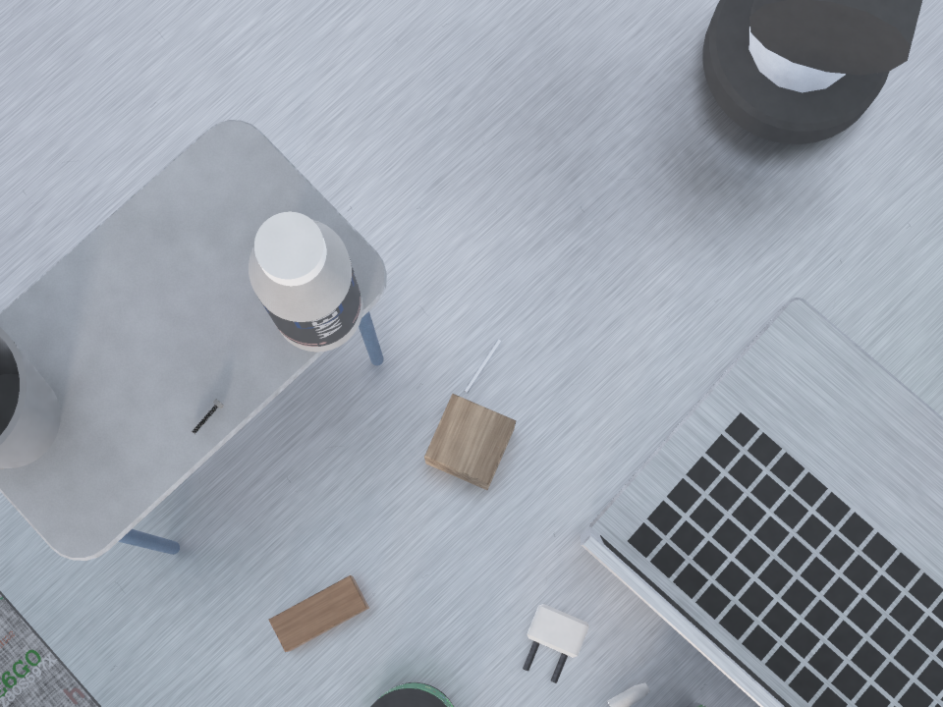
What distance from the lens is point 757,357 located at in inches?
38.30

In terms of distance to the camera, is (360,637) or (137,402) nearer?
(137,402)

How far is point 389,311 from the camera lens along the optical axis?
990 mm

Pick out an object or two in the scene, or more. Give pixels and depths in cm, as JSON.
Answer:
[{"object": "charger", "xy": [556, 635], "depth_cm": 93.8}, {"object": "block", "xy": [318, 614], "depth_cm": 92.8}]

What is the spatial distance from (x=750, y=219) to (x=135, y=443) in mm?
451

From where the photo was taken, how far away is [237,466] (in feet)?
3.186

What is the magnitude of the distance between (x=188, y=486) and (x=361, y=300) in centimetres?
26.1

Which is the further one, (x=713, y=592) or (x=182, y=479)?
(x=713, y=592)

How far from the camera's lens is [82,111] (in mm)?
1013

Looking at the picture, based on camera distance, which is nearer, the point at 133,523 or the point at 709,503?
the point at 133,523

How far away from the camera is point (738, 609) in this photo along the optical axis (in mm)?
943

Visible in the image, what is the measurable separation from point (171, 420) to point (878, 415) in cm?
46.1

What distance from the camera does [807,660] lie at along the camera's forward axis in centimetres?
93.9

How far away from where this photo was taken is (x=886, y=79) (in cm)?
98.7

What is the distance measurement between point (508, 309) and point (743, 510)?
0.199 m

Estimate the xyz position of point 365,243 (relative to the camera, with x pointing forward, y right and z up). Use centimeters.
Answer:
(78.1, -5.5, 5.7)

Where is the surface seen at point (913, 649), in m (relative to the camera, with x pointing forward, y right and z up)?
(0.939, 0.276, -0.185)

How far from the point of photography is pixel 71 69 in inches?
40.10
